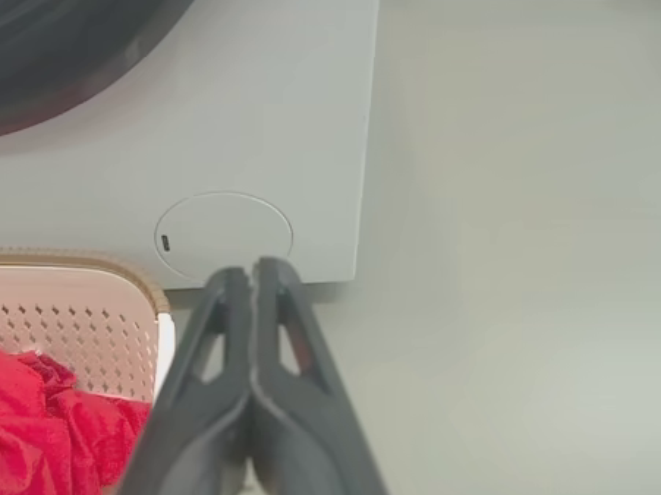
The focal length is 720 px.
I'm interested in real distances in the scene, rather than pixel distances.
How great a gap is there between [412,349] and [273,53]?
276mm

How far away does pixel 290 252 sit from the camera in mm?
573

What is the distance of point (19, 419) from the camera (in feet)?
1.45

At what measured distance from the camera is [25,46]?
1.241 ft

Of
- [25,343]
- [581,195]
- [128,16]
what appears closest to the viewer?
[128,16]

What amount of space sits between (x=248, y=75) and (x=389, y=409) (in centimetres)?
27.2

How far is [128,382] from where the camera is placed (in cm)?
51.0

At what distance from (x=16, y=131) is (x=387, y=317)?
1.095 feet

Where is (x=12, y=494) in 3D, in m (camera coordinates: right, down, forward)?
(-0.178, 0.139, 0.391)

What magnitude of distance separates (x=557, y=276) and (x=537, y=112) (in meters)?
0.24

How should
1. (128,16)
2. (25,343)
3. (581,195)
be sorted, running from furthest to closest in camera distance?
(581,195) → (25,343) → (128,16)

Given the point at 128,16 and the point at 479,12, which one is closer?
the point at 128,16

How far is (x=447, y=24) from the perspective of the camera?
932 millimetres

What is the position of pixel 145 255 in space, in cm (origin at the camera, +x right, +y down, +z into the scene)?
(-14.7, 0.6, 56.3)

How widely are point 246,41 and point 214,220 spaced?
0.16m

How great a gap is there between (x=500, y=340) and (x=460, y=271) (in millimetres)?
77

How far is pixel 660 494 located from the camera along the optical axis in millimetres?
512

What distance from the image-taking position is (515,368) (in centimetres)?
58.0

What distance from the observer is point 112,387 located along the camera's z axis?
1.692ft

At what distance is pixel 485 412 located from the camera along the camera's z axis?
0.55 metres

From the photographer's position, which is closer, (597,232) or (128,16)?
(128,16)

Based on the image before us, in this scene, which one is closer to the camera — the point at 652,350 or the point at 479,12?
the point at 652,350

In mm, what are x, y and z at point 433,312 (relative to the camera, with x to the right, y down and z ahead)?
(84, 54, 623)
